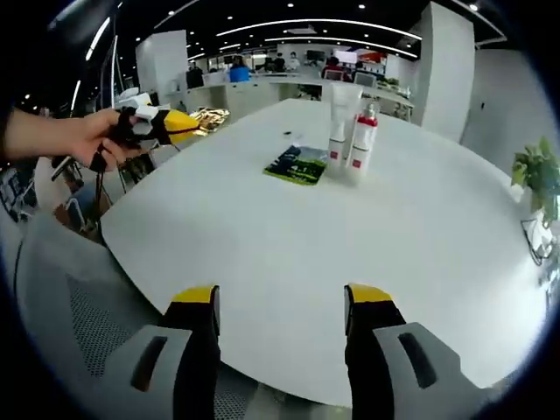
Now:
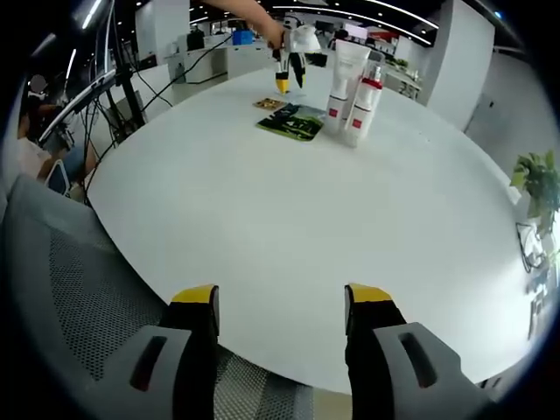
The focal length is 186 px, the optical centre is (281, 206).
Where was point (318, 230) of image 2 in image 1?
[329, 269]
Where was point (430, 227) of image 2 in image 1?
[432, 250]
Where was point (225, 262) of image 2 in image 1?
[248, 303]
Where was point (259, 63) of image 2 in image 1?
[257, 101]
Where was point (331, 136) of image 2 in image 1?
[333, 177]
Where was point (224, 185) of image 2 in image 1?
[240, 234]
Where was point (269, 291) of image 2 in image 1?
[290, 326]
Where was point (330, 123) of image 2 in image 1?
[332, 165]
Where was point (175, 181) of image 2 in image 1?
[193, 230]
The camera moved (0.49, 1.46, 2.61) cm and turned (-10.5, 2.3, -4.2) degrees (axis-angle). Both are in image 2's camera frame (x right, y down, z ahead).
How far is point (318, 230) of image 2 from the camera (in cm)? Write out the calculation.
Match in image 1: (329, 269)
Lens distortion: small
With the camera's turn undone = (329, 269) rotated by (10.5, -2.3, 4.2) degrees = (316, 235)
Disparity in y = 235 − 230 = 5 px, too small to triangulate
Depth ≈ 20.5 cm
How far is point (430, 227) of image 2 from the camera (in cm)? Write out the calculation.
Match in image 1: (432, 250)
Lens distortion: too large to triangulate
Depth ≈ 21.3 cm
